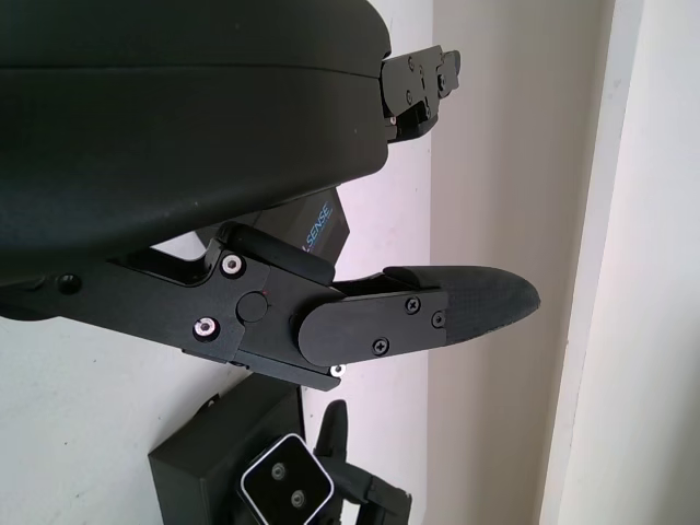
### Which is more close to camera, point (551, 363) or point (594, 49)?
Point (594, 49)

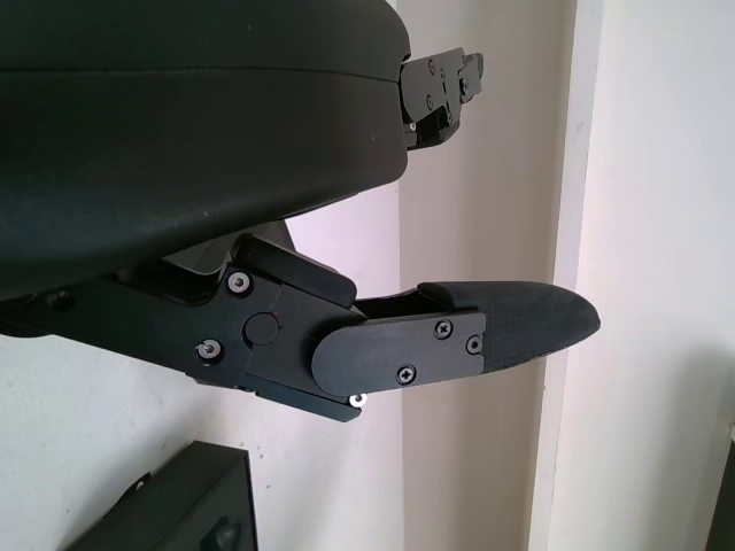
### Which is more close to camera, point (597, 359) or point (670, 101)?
Point (670, 101)

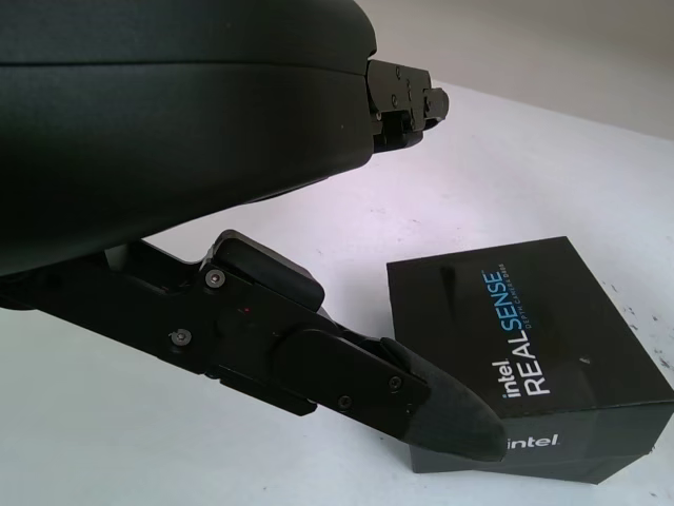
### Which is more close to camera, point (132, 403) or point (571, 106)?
Point (132, 403)

